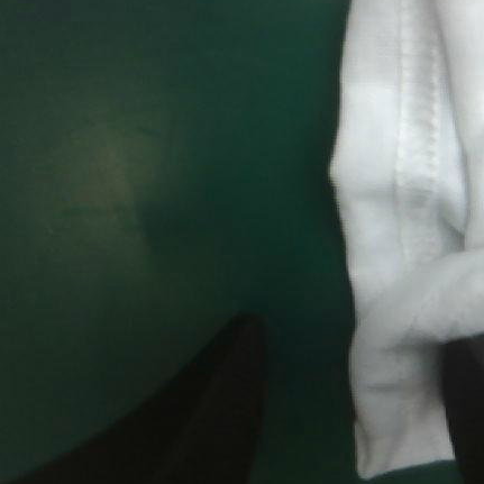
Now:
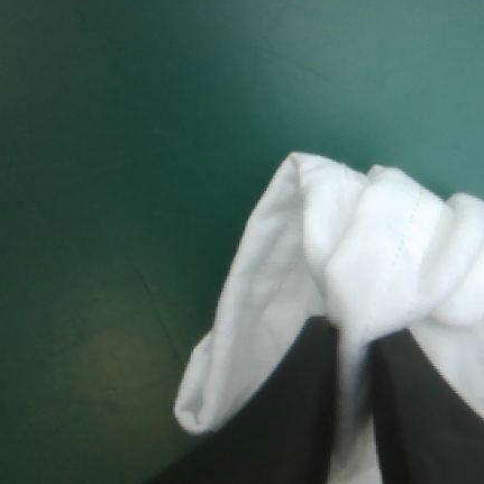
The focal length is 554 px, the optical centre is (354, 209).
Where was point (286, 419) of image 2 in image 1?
on the gripper
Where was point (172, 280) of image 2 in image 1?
[163, 217]
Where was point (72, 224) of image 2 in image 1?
[29, 123]
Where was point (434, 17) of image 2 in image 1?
out of view
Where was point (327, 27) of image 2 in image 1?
out of view
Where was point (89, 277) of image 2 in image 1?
[52, 197]
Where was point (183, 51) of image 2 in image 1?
out of view
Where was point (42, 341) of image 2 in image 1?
out of view
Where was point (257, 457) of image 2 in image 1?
on the gripper
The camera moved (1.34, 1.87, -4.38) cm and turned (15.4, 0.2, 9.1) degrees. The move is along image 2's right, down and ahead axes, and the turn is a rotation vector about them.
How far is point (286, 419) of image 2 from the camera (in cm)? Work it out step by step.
Match in image 1: it moves with the camera, so can't triangulate
Depth by eye ≈ 7.8 cm
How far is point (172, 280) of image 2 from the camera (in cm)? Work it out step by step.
Match in image 1: (163, 217)
Lens distortion: small
Without the rotation = (163, 217) rotated by (-15.4, -0.2, -9.1) degrees = (167, 402)
Parallax in y = 402 − 280 = 122 px
Pixels from centre = 402 − 209 = 193 px
Depth = (focal length × move down − pixels from centre × move ahead) ÷ parallax = (554 × 1.87 − 193 × (-4.38)) ÷ 122 = (1035.98 − (-845.34)) ÷ 122 = 1881.32 ÷ 122 = 15.4 cm
